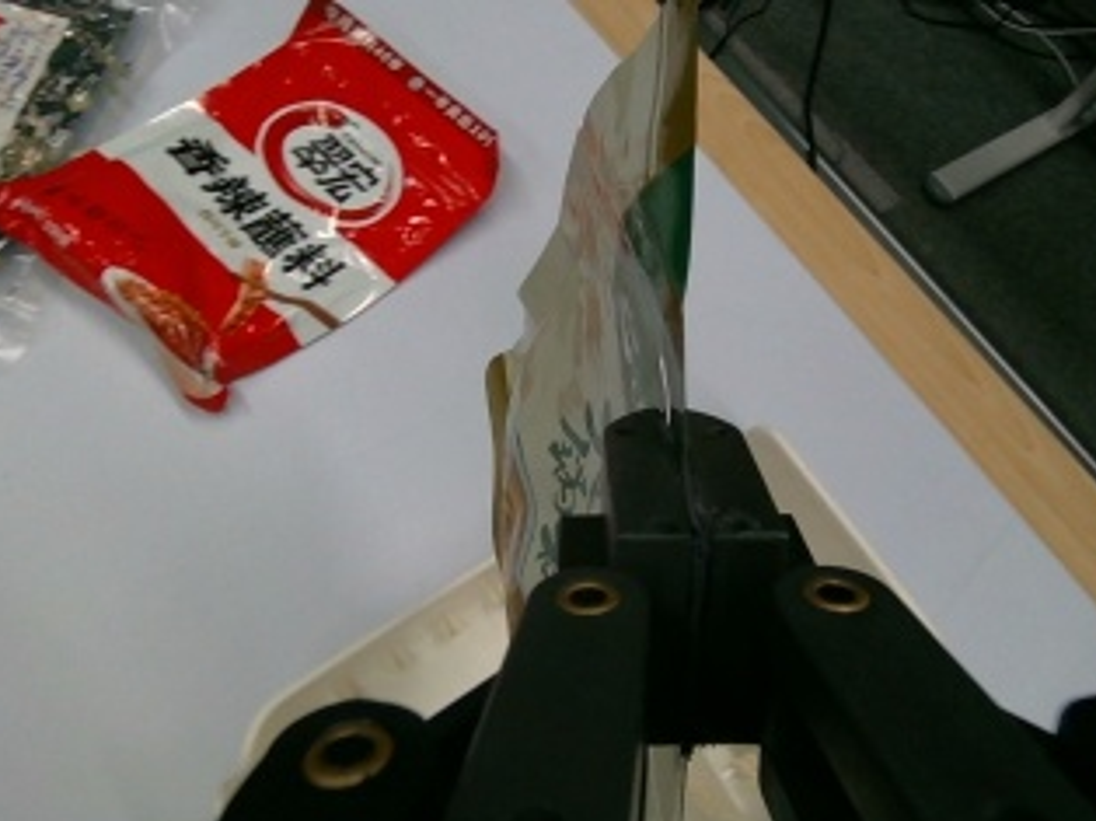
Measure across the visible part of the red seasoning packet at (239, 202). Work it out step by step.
Real size: about 20.6 cm
Edges: (99, 298), (424, 76)
Size in the image = sqrt((424 - 99)^2 + (298 - 76)^2) = 394 px
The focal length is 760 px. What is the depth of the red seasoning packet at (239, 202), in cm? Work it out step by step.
Depth = focal length * real size / size in the image = 760 * 20.6 / 394 = 39.7 cm
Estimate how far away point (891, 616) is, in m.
0.070
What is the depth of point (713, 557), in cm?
7.9
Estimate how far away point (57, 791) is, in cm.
28.9
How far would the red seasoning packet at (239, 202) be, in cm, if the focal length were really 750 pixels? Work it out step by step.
Depth = focal length * real size / size in the image = 750 * 20.6 / 394 = 39.2 cm
